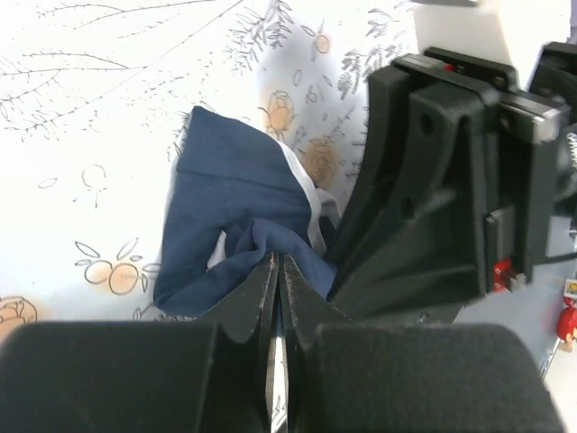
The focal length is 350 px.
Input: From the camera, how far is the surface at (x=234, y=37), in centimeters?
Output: 15.4 centimeters
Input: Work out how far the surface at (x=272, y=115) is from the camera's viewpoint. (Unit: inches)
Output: 6.8 inches
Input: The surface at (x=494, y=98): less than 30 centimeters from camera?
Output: yes
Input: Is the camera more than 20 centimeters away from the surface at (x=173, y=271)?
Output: no
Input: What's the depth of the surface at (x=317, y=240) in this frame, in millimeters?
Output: 188 millimeters
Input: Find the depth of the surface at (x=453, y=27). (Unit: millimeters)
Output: 120 millimeters
